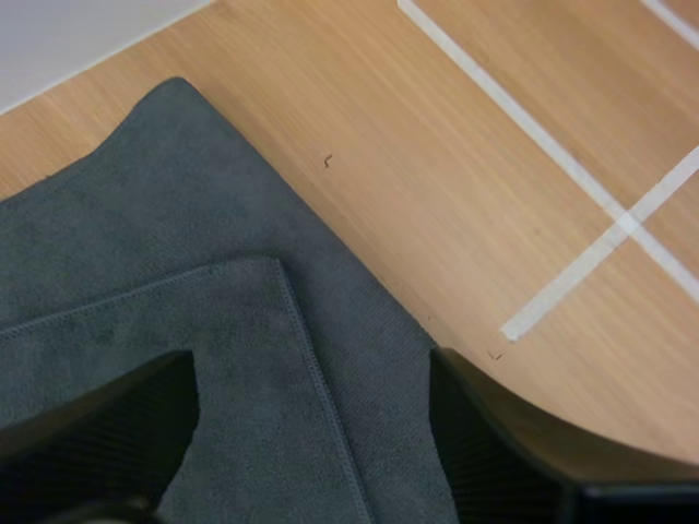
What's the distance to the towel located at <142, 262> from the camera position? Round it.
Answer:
Roughly 0.24 m from the viewpoint.
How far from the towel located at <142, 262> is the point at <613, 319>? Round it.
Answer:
Roughly 0.28 m in a straight line.
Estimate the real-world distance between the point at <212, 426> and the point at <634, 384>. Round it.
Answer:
It's about 0.24 m.
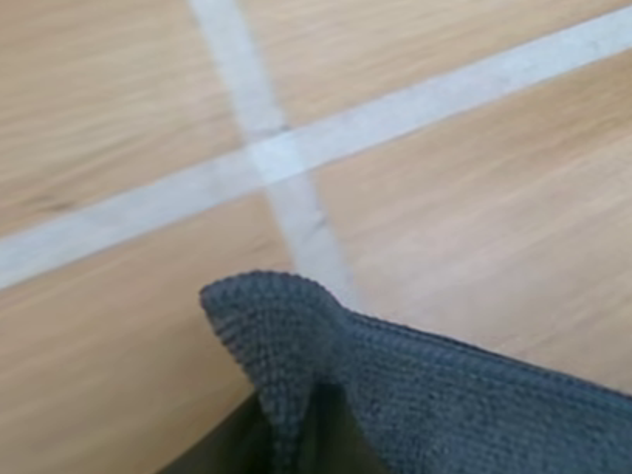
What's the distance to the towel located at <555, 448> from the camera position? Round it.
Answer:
Roughly 0.12 m from the viewpoint.
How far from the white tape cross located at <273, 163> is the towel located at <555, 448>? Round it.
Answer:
Roughly 0.09 m in a straight line.
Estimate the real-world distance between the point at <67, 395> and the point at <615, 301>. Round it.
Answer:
It's about 0.12 m.
